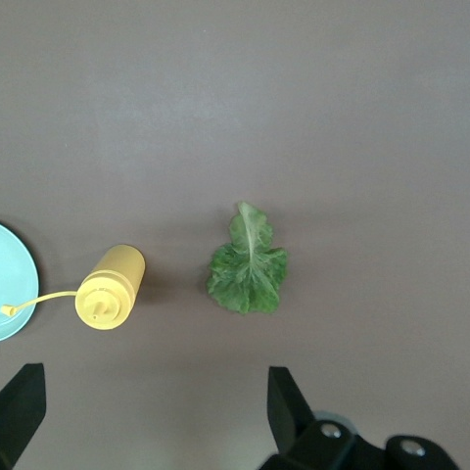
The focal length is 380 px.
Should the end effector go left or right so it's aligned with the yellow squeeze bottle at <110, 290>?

Left

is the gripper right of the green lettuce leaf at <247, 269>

No

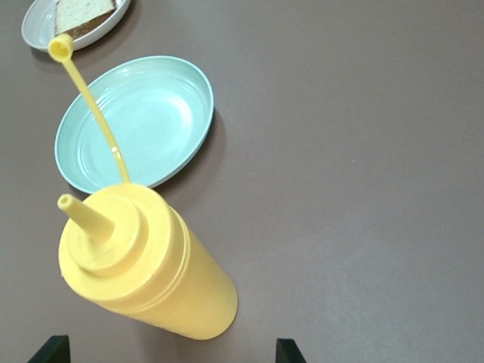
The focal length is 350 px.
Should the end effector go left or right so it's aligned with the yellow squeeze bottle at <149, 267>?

Left

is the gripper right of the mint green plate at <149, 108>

Yes

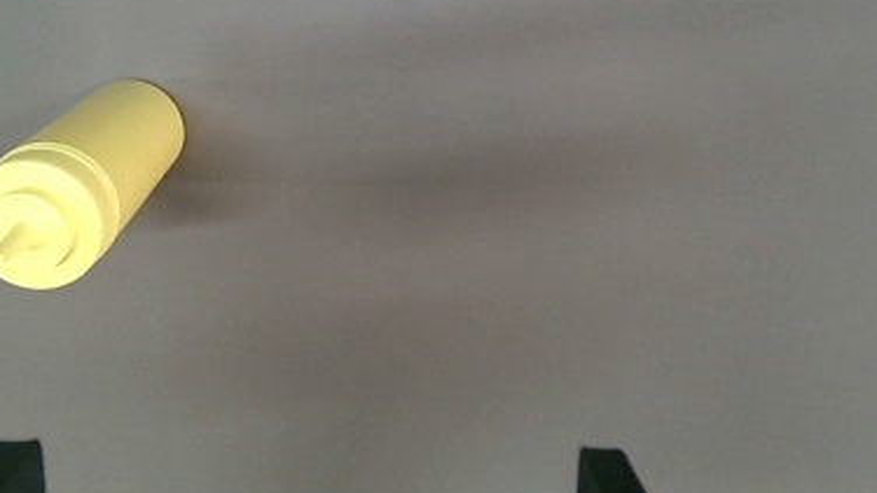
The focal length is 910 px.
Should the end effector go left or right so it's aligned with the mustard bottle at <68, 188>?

Left

